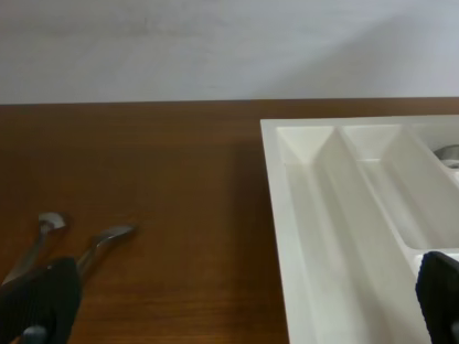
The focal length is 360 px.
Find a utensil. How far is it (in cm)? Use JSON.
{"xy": [53, 222], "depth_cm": 35.2}
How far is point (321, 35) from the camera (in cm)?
57.4
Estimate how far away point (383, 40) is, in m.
0.579
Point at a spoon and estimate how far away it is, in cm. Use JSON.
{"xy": [452, 152], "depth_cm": 43.9}
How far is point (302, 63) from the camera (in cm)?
59.3
